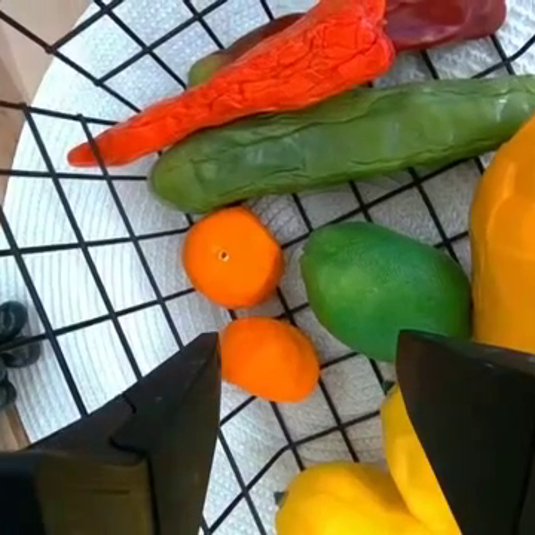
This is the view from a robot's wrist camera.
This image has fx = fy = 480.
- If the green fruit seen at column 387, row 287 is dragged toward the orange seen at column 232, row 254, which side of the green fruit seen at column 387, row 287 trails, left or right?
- right
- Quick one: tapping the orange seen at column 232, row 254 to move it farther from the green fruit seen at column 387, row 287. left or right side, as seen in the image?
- right
